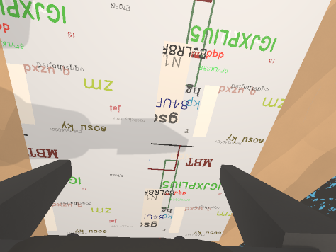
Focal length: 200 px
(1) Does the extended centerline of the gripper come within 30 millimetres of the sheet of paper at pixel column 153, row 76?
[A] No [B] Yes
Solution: A
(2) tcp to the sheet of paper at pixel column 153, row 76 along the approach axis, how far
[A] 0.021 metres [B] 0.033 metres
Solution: A
